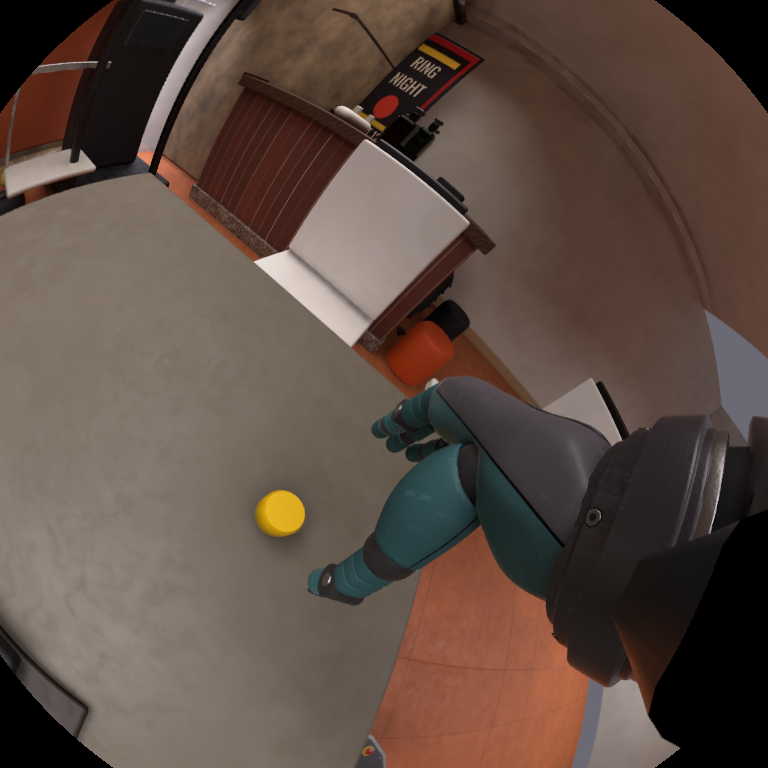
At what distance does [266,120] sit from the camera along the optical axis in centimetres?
114.6

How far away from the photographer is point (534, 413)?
0.075m

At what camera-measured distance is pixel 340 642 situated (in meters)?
0.248

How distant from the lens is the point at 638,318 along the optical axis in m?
2.524

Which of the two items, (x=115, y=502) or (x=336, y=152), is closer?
(x=115, y=502)

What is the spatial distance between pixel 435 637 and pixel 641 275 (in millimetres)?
4049

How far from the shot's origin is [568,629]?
31 millimetres

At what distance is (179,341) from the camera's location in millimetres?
336

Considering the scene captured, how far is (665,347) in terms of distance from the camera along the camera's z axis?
2.525 meters

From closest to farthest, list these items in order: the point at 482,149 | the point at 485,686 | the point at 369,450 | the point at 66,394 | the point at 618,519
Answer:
the point at 618,519 < the point at 66,394 < the point at 369,450 < the point at 485,686 < the point at 482,149

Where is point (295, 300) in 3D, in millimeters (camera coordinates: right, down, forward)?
(-185, -175, 556)

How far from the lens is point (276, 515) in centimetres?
27.3

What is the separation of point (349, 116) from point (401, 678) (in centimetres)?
322.3

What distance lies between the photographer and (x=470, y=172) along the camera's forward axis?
2.349m

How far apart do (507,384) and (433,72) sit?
3.846m

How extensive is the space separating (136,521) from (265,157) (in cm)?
203.0

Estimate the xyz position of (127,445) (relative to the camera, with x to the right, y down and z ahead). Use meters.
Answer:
(-0.293, 0.070, 0.224)

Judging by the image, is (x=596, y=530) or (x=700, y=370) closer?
(x=596, y=530)

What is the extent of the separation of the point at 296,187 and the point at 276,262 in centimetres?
83.3

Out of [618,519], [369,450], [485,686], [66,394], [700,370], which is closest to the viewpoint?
[618,519]

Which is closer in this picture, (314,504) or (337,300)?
(314,504)

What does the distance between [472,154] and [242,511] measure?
3424 millimetres

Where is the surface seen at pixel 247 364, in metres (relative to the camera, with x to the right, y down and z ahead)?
(-0.210, -0.030, 0.401)
